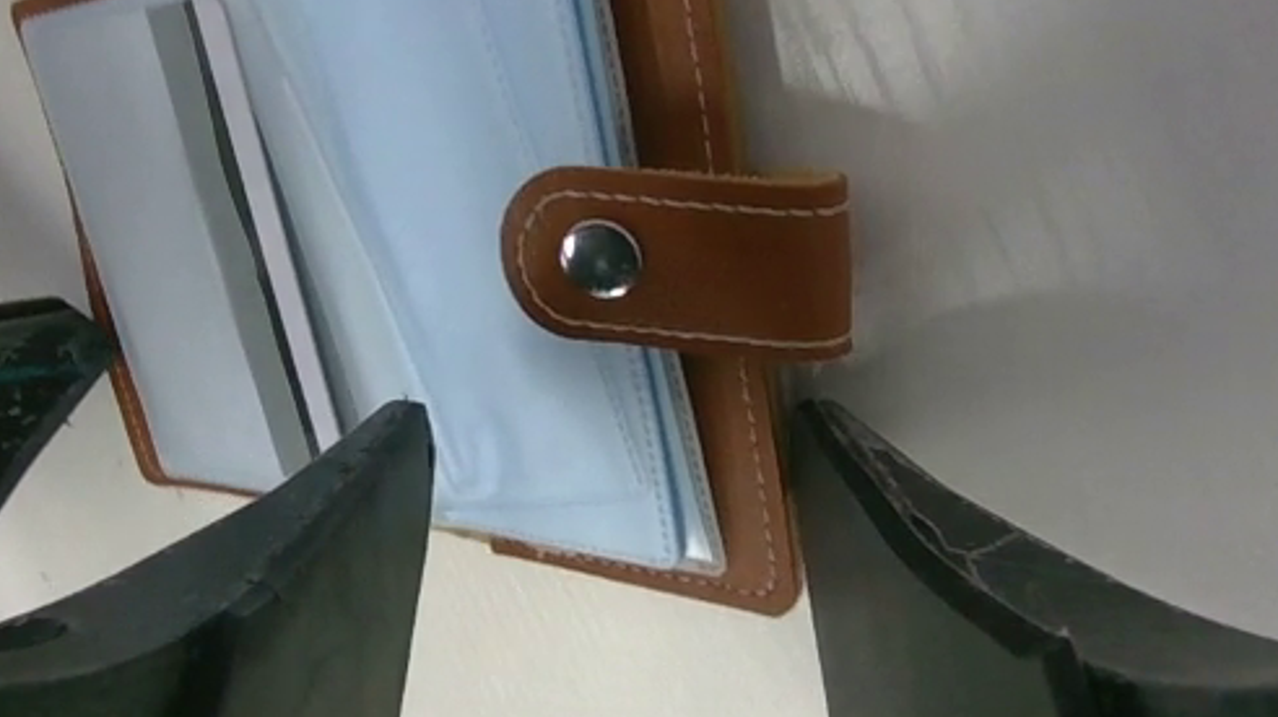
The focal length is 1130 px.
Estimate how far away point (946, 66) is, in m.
0.128
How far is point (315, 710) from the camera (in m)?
0.092
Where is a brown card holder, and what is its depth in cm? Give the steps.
Location: (736, 302)
Endpoints: (502, 238), (844, 212)
Span in the image = √((844 - 502)² + (238 - 212)²) = 343 px
True span ≈ 4.3 cm
Depth = focal length · true span / span in the image = 1130 · 4.3 / 343 = 14.2 cm
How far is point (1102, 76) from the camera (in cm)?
12.0
